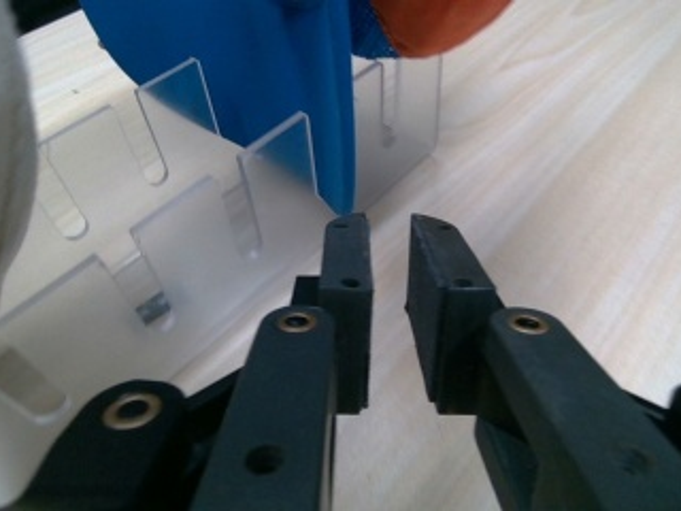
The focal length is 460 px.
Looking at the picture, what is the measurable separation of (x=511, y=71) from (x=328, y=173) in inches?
6.71

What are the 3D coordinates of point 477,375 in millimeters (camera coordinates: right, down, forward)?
(25, 22, 84)

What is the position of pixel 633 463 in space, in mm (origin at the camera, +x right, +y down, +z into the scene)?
(32, 23, 49)

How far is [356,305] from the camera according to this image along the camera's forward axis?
8.4 cm

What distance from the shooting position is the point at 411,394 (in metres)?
0.161

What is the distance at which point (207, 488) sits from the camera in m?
0.048

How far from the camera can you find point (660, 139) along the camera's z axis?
225mm

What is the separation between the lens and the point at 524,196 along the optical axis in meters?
0.212

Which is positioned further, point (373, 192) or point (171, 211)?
point (373, 192)

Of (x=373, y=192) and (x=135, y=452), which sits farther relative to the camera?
(x=373, y=192)

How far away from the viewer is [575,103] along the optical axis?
249 mm

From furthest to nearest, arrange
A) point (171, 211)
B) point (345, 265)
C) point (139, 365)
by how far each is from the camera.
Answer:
point (139, 365)
point (171, 211)
point (345, 265)

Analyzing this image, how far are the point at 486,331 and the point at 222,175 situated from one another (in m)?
0.095

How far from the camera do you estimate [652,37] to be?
0.925ft

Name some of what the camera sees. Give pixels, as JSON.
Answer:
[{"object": "clear acrylic slotted rack", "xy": [216, 213]}]

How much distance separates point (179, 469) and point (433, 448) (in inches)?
4.21

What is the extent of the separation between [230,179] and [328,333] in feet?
0.280

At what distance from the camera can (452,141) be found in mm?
241
